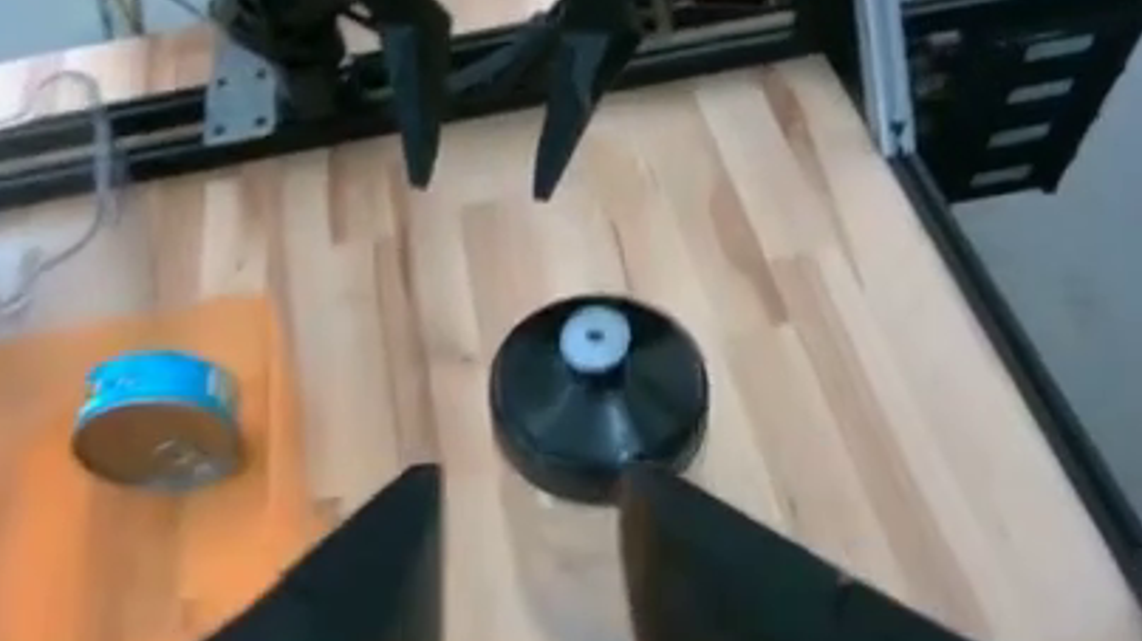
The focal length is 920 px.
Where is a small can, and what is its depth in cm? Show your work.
Location: (154, 441)
Edge pixels: (77, 420), (236, 420)
Span in the image = 236 - 77 = 159 px
Actual span ~ 7.7 cm
Depth = focal length * actual span / span in the image = 920 * 7.7 / 159 = 44.6 cm
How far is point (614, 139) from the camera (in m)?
0.62
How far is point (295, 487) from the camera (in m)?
0.48
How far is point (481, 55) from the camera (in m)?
0.67
